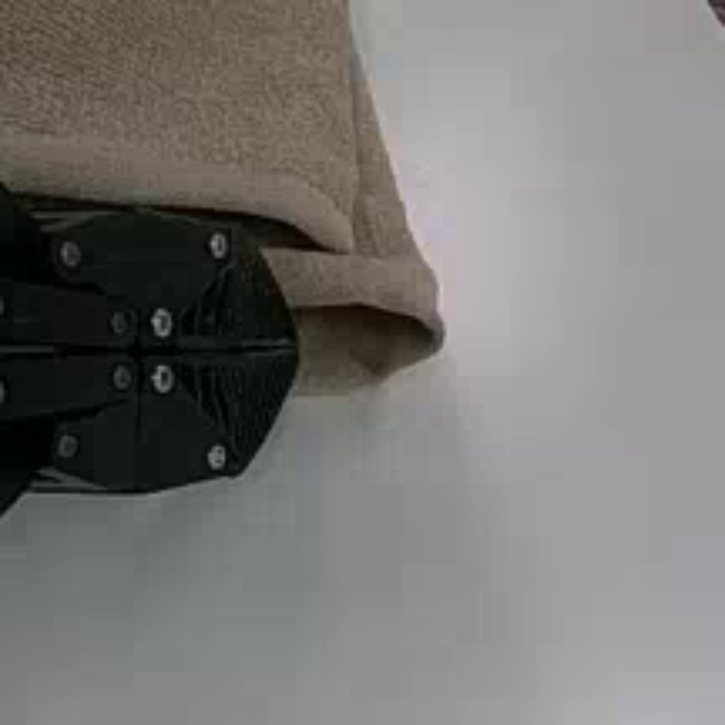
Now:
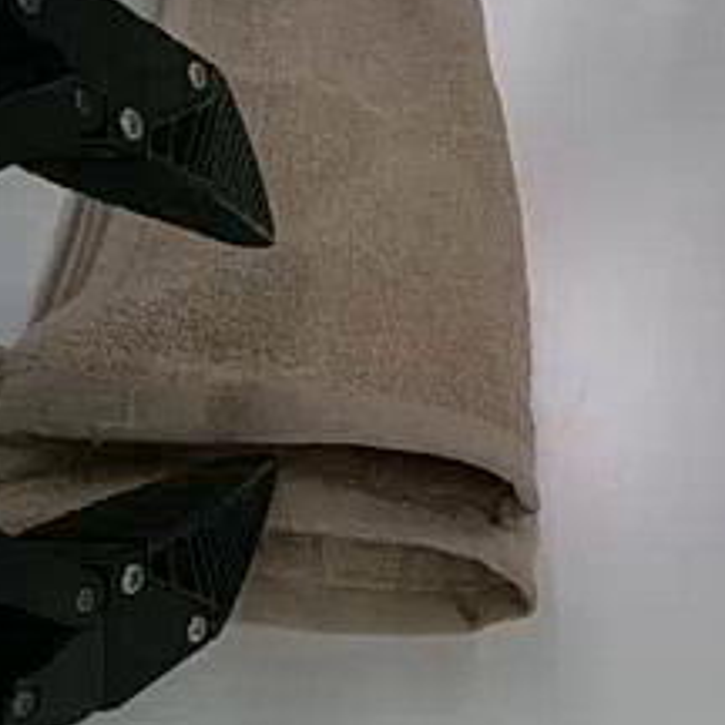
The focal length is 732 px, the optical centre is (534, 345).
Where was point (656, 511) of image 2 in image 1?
[449, 146]
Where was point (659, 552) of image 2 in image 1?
[453, 178]
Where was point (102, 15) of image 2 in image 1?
moved
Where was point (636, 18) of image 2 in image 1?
out of view
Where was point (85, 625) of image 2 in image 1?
on the gripper
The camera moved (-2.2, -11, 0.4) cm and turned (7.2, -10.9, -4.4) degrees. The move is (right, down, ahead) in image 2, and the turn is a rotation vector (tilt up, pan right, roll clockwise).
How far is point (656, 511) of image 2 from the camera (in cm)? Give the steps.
Same point in image 1: (449, 146)
Lens distortion: small
With the camera's turn undone = (449, 146) rotated by (-7.2, 10.9, 4.4) degrees = (601, 242)
Parallax in y = 242 - 511 = -269 px
Pixels from centre = 242 - 345 = -103 px
Depth = (focal length × move down - pixels from centre × move ahead) / parallax = (732 × (-11) - (-103) × 0.4) / (-269) = (-8052 - (-41.2)) / (-269) = -8010.8 / (-269) = 29.8 cm
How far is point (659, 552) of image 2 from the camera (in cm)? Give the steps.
Same point in image 1: (453, 178)
Lens distortion: small
With the camera's turn undone = (453, 178) rotated by (-7.2, 10.9, 4.4) degrees = (602, 273)
Parallax in y = 273 - 552 = -279 px
Pixels from centre = 273 - 345 = -72 px
Depth = (focal length × move down - pixels from centre × move ahead) / parallax = (732 × (-11) - (-72) × 0.4) / (-279) = (-8052 - (-28.8)) / (-279) = -8023.2 / (-279) = 28.8 cm
